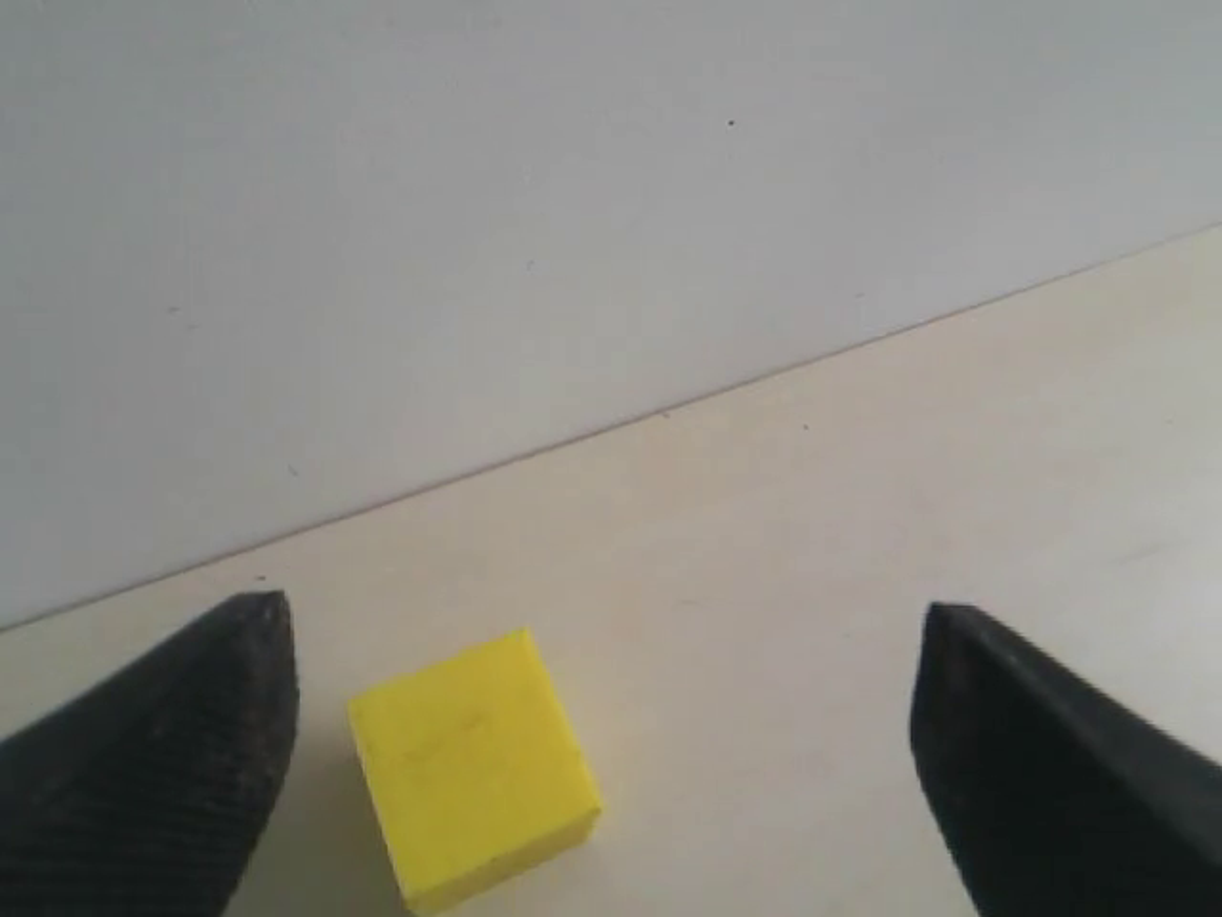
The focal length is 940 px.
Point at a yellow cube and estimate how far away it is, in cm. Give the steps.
Position in the image: (482, 782)
Edges: (376, 811), (571, 733)
Size in the image = sqrt((571 - 376)^2 + (811 - 733)^2) = 210 px
Physical size: about 5.8 cm
Distance = focal length * physical size / size in the image = 940 * 5.8 / 210 = 26.0 cm
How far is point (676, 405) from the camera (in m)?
0.423
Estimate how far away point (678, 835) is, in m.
0.326
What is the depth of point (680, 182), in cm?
28.6
